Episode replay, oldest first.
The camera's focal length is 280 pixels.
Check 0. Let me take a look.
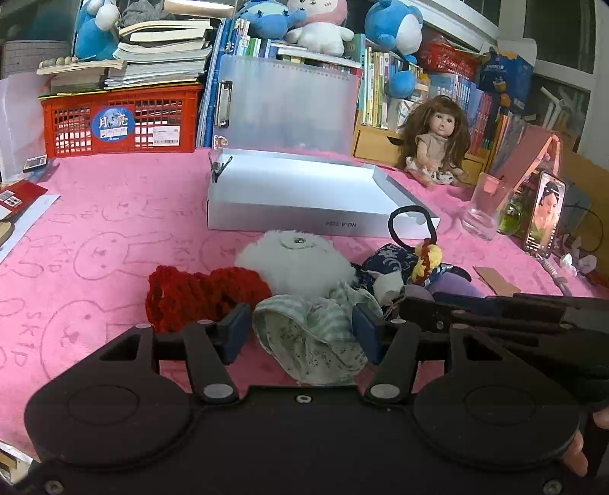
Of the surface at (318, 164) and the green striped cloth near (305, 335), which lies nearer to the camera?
green striped cloth near (305, 335)

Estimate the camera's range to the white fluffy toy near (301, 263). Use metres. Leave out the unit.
0.216

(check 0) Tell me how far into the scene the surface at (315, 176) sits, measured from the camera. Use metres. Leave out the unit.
0.502

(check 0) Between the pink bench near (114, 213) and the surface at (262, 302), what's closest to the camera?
surface at (262, 302)

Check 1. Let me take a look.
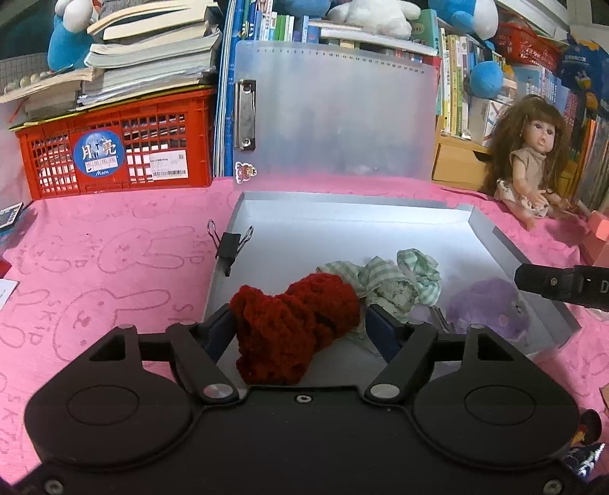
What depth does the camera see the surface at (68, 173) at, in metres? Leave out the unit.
0.351

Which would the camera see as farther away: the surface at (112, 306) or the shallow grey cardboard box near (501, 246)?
shallow grey cardboard box near (501, 246)

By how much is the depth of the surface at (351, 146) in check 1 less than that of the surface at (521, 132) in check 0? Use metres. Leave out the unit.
0.305

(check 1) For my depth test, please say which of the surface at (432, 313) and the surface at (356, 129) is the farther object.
surface at (356, 129)

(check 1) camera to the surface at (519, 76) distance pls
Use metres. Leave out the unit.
0.420

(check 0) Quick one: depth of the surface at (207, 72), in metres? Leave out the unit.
0.501

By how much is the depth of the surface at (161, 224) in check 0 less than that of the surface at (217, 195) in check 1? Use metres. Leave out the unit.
0.082

